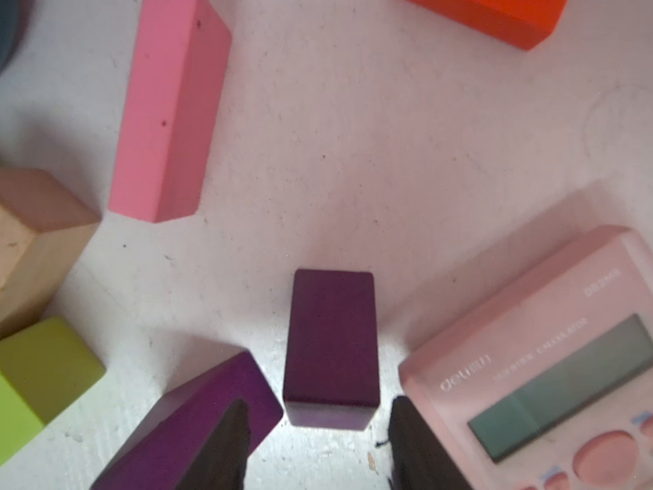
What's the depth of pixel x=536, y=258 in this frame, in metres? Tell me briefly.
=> Pixel x=536, y=258 sits 0.124 m from the camera.
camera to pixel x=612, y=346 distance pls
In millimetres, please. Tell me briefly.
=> The camera is separated from pixel x=612, y=346 by 112 mm.
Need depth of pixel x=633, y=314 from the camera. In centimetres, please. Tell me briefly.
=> The range from the camera to pixel x=633, y=314 is 10.9 cm.
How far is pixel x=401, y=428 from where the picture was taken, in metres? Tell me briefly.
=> The camera is separated from pixel x=401, y=428 by 0.087 m.
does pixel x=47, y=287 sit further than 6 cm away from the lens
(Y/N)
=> Y.
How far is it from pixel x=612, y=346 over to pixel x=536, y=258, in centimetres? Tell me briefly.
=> The distance from pixel x=612, y=346 to pixel x=536, y=258 is 3.2 cm.
